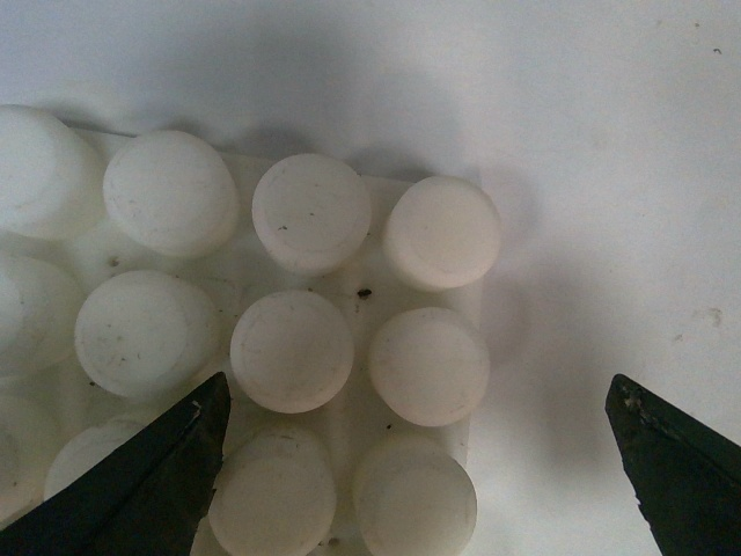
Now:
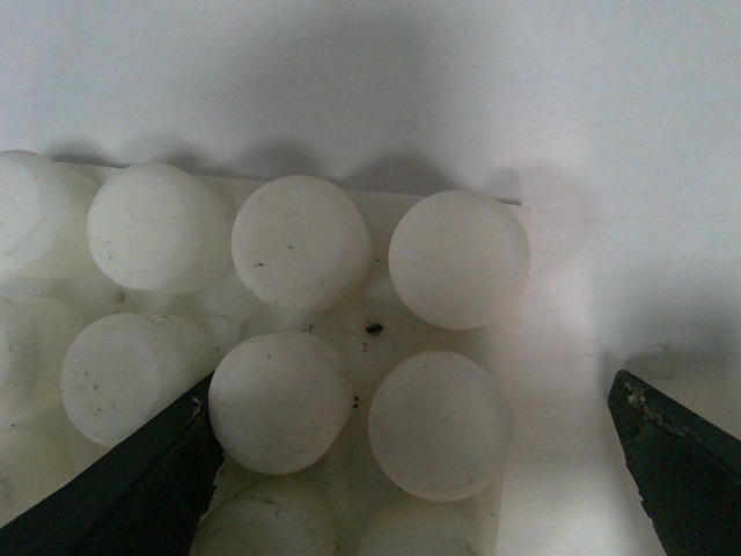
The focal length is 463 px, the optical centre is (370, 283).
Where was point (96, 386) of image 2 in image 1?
moved
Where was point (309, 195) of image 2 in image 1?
moved
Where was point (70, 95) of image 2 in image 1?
out of view
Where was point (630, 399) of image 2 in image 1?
on the gripper
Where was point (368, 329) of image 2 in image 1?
moved
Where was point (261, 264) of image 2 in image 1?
moved
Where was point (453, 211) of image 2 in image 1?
moved
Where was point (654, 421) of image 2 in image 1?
on the gripper
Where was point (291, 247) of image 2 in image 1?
moved
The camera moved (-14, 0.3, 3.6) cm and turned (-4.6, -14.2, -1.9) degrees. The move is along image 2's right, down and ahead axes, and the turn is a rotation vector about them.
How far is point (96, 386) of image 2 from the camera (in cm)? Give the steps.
In image 1: it moved, so can't triangulate
Estimated depth ≈ 8.9 cm
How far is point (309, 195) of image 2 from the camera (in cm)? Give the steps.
In image 1: it moved, so can't triangulate
Estimated depth ≈ 8.6 cm
